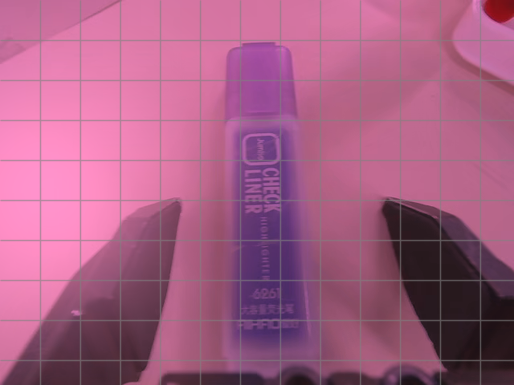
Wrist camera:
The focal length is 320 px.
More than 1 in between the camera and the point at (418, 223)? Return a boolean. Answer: true
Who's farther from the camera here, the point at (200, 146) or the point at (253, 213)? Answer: point at (200, 146)
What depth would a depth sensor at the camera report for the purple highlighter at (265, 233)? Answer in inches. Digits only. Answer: 3.4
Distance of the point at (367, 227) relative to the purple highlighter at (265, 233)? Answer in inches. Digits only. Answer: 1.4
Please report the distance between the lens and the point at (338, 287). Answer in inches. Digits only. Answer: 3.7
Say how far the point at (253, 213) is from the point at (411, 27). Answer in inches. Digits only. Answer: 4.5
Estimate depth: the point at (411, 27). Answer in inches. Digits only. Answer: 5.4
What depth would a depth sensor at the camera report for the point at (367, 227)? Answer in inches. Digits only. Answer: 4.0
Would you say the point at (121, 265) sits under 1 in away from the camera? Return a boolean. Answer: false
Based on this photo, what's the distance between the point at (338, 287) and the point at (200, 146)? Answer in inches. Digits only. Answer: 2.7
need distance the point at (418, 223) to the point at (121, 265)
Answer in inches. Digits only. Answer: 2.8
